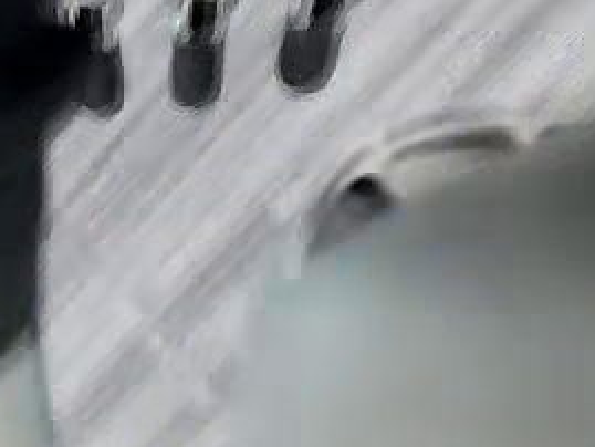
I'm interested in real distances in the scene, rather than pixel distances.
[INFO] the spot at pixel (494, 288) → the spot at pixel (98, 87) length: 10.6 centimetres
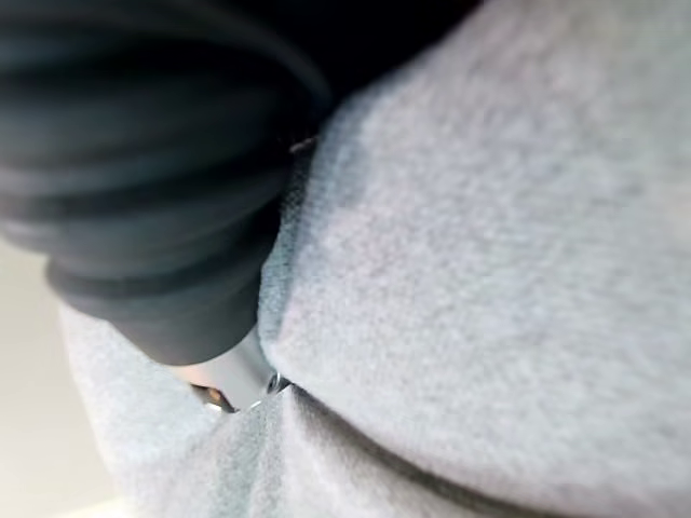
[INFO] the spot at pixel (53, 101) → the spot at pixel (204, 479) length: 10.9 centimetres
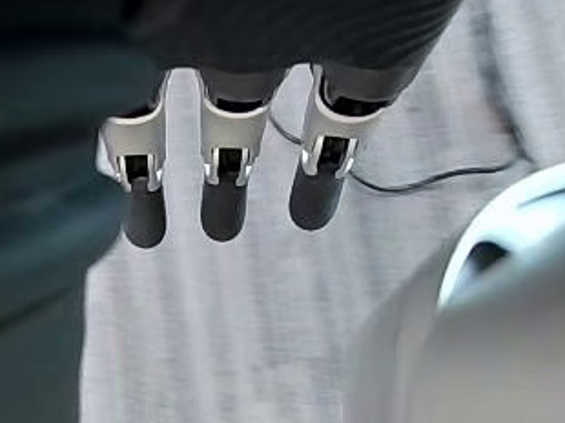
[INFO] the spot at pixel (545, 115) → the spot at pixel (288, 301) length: 31.0 centimetres
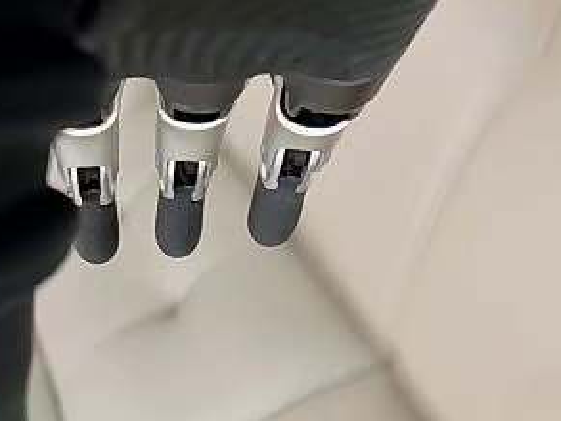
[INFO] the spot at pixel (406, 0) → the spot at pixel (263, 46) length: 2.0 centimetres
